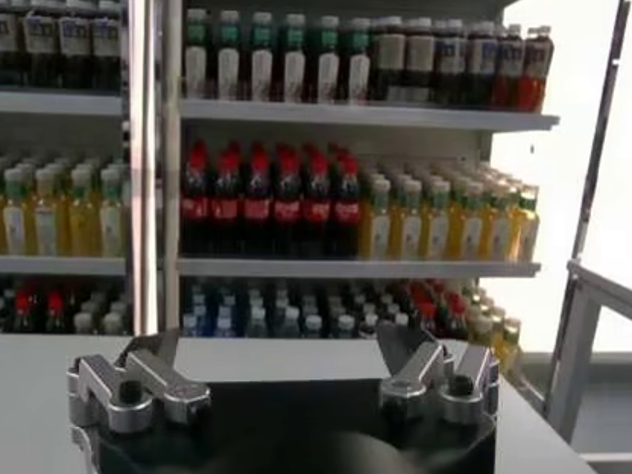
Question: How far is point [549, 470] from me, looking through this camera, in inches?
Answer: 18.0

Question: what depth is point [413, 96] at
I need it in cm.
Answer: 118.9

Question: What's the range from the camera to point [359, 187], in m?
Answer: 1.247

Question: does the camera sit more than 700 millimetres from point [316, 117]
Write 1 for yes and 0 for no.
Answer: 1

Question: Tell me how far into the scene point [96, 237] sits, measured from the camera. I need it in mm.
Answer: 1116

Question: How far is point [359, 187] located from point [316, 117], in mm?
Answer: 216

